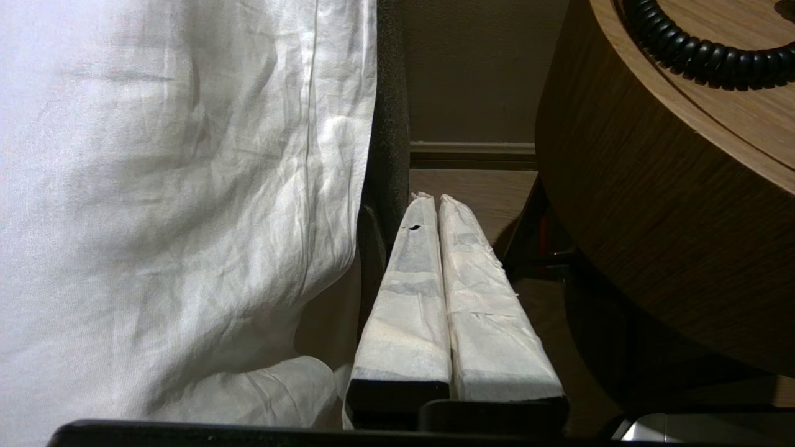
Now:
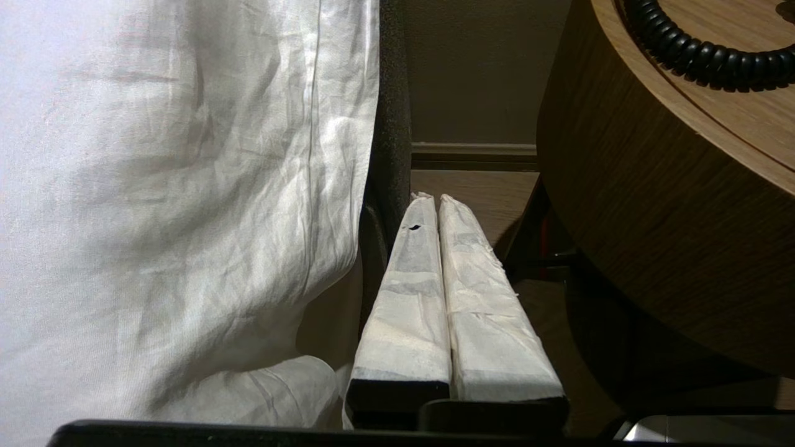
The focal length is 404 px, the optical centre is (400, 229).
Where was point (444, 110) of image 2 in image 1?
[442, 109]
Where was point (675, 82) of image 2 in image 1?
[674, 80]
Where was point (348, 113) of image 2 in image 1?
[345, 112]
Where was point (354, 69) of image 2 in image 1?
[352, 68]
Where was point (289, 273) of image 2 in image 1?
[286, 273]
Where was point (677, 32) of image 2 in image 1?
[675, 30]
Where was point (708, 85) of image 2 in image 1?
[706, 84]
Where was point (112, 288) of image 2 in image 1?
[107, 290]
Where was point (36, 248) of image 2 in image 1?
[30, 250]
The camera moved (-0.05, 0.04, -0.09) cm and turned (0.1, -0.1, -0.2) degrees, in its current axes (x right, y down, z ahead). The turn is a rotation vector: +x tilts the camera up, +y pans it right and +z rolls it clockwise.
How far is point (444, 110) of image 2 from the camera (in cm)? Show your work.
In image 1: (442, 109)
Lens distortion: small
With the camera's turn undone = (442, 109) rotated by (-0.1, 0.1, 0.2) degrees = (443, 110)
Disparity in x = 443 - 444 = -1 px, too small to triangulate
Estimated depth ≈ 76.1 cm
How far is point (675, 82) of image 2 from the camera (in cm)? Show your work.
In image 1: (674, 80)
Lens distortion: small
With the camera's turn undone = (674, 80) rotated by (-0.1, 0.1, 0.2) degrees = (675, 82)
Disparity in x = 675 - 675 = 0 px, too small to triangulate
Estimated depth ≈ 21.4 cm
